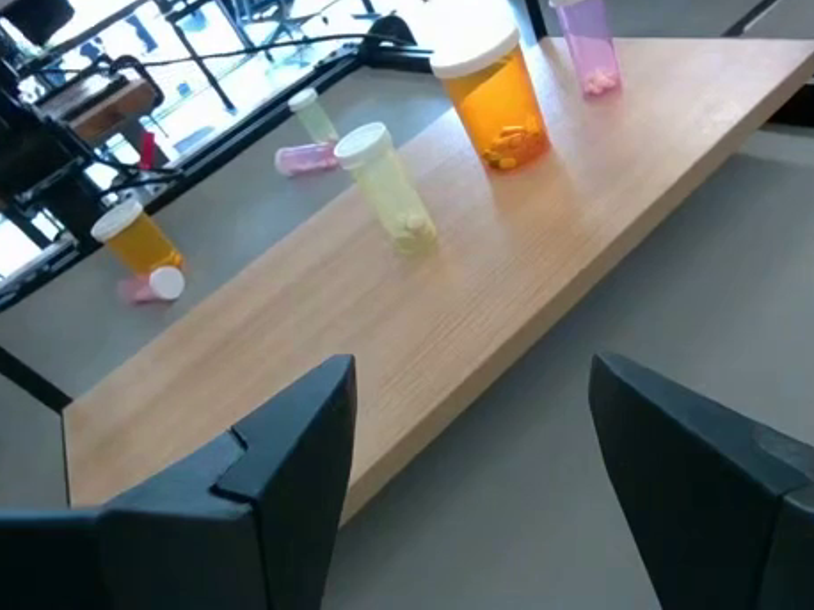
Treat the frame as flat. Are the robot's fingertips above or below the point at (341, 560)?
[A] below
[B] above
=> [B]
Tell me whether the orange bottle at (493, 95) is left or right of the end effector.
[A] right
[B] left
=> [A]
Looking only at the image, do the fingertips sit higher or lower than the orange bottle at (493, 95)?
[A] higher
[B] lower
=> [B]
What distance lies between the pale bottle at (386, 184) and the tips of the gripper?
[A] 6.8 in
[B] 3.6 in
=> [A]
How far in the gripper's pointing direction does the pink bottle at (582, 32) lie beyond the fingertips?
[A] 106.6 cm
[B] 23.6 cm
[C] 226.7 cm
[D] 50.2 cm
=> [B]
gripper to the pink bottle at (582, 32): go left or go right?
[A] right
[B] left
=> [A]
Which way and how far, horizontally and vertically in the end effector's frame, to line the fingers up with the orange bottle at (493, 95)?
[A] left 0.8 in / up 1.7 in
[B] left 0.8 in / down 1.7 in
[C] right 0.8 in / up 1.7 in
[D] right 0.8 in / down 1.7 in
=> [C]
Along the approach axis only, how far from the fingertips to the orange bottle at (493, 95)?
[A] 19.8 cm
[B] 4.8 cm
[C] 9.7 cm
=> [A]
